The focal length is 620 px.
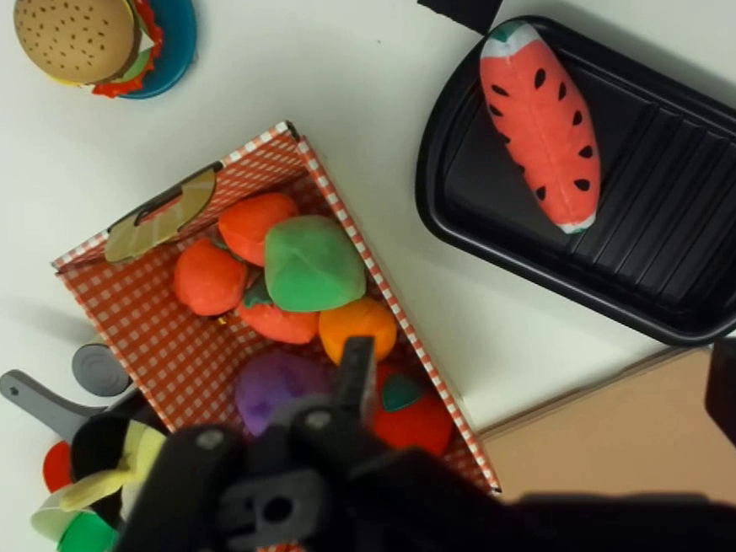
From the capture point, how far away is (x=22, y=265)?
0.513 m

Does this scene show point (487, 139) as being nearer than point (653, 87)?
No

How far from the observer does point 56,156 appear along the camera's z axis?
47.7cm

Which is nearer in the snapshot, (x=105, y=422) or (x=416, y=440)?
(x=416, y=440)

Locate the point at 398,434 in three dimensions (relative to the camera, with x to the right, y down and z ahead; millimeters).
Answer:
(20, 104, 405)

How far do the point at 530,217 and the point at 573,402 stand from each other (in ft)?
0.484

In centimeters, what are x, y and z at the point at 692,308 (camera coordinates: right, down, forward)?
(23.1, 2.3, 42.2)

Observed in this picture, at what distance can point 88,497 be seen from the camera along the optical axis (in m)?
0.451

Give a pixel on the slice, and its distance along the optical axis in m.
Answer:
(544, 132), 0.358 m

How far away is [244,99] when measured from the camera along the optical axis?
0.438m

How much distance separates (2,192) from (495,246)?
37.3cm

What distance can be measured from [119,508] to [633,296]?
41.5 centimetres

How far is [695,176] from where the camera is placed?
396mm

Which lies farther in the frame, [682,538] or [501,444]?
[501,444]

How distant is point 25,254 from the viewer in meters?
0.509

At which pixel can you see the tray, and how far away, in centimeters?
(687, 200), 40.3 centimeters

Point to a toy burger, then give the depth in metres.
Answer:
(79,28), 0.377 metres

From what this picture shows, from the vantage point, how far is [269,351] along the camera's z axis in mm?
474

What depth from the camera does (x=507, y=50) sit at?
12.86 inches

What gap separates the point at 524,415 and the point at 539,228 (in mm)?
153
